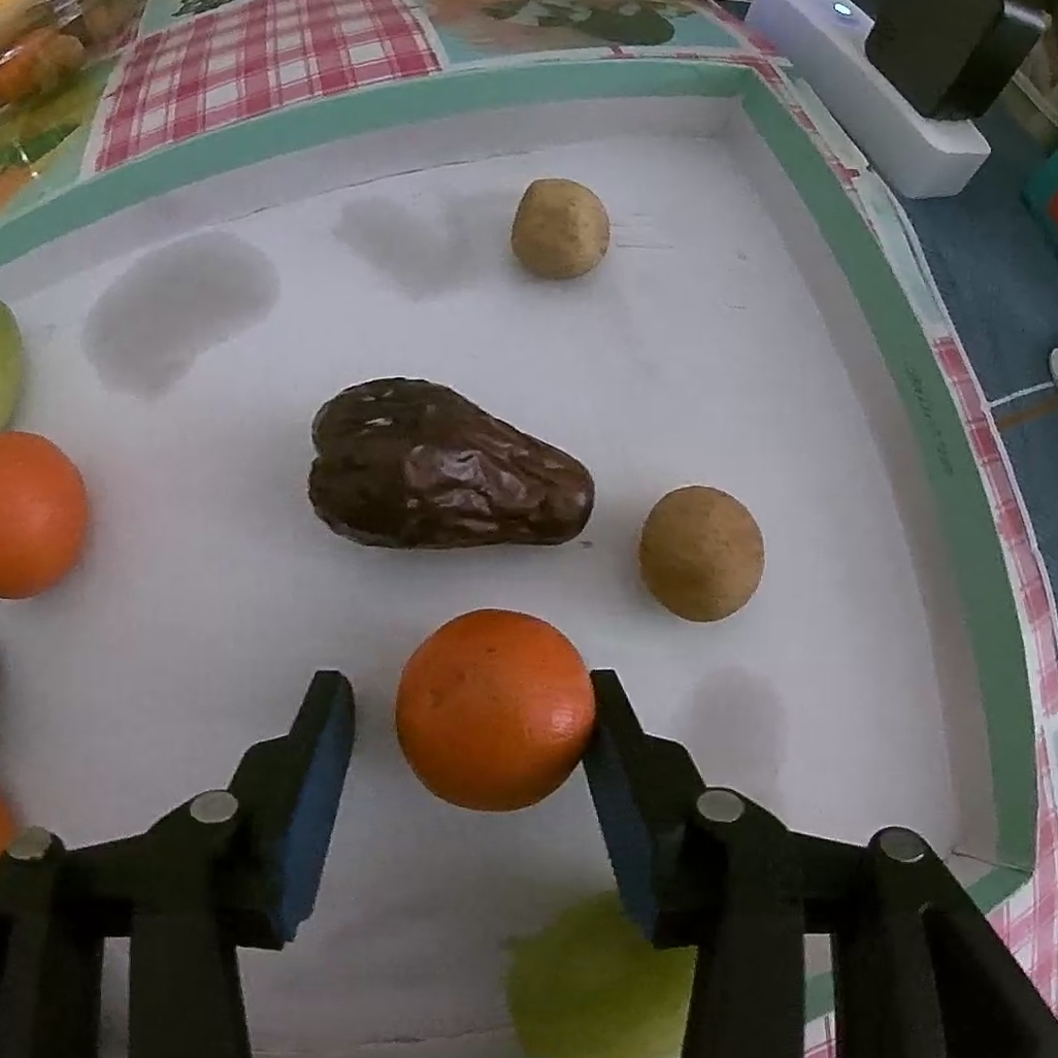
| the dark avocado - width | 2.9 centimeters |
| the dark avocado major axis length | 5.2 centimeters |
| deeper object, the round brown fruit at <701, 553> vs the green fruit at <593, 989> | The round brown fruit |
